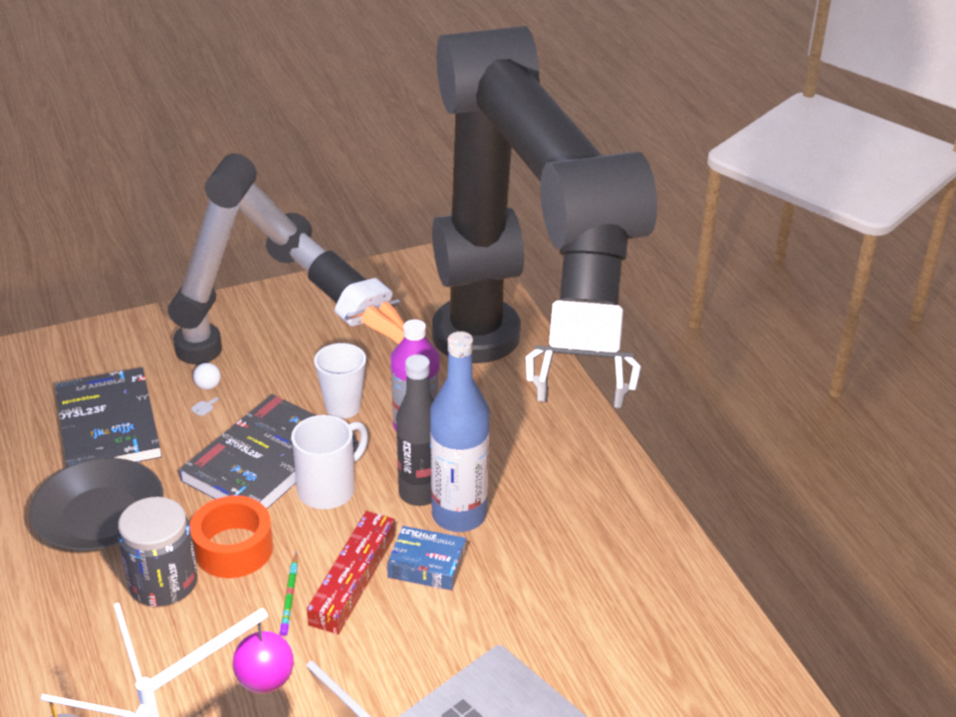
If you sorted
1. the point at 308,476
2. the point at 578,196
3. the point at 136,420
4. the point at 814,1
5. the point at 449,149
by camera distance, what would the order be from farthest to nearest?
the point at 814,1
the point at 449,149
the point at 136,420
the point at 308,476
the point at 578,196

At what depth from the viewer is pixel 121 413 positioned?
2.048 metres

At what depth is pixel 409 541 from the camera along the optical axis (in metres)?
1.841

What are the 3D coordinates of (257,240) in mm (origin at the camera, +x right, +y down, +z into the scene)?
(-565, -302, 3589)

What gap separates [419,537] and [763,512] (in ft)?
3.924

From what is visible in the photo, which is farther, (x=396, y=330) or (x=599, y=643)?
(x=396, y=330)

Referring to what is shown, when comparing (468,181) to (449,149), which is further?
(449,149)

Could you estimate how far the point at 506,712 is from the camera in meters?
1.650

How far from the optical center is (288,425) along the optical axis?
2.024 m

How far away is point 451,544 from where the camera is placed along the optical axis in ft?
6.030

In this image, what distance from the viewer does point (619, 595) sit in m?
1.811

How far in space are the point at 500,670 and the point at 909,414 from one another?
1.688 metres

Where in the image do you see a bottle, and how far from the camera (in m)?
(459, 444), 1.795 m

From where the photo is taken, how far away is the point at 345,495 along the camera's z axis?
1928mm

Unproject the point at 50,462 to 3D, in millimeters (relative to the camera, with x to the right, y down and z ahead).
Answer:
(-608, 148, 1992)

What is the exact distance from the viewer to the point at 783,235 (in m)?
3.502

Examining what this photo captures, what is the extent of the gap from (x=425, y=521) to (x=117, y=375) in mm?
552

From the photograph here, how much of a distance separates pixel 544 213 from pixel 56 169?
244.6cm

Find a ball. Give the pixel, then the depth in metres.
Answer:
[263,662], 1.497 metres
